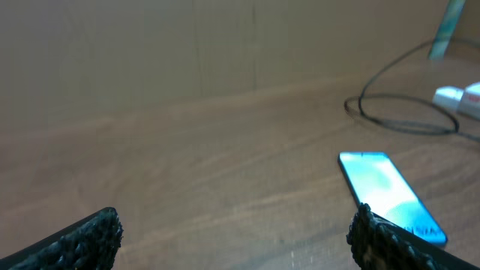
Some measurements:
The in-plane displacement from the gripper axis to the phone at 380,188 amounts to 0.185 m right and 0.131 m down.
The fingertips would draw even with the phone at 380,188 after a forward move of 0.186 m.
